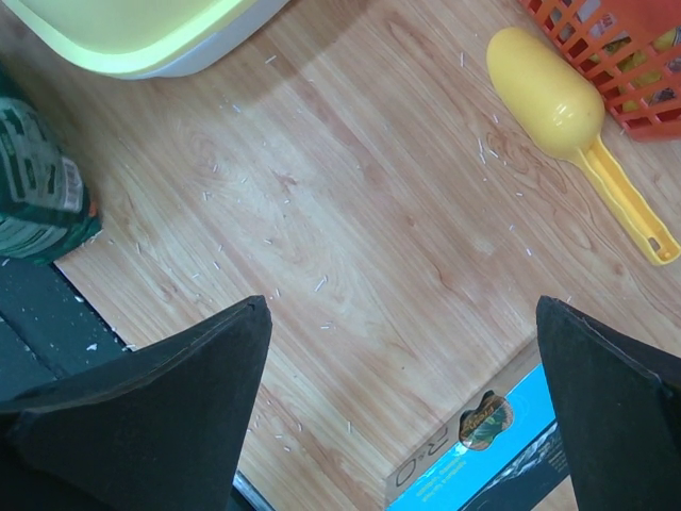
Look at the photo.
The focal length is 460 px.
Question: Measured directly from the gripper's fingertips, is the box at (488, 465) at most 19 centimetres away?
A) Yes
B) No
Answer: B)

Question: To put the green bag at (28, 212) where the box at (488, 465) is, should it go right or left in the photo?
A) left
B) right
Answer: B)

Question: Would advancing the gripper 9 centimetres along its pointing direction leave the fingertips short of the point level with the green bag at (28, 212)?
A) No
B) Yes
Answer: B)

Question: From what you can see on screen, is the green bag at (28, 212) up or down from the box at (488, 465)?
A) down
B) up
Answer: B)

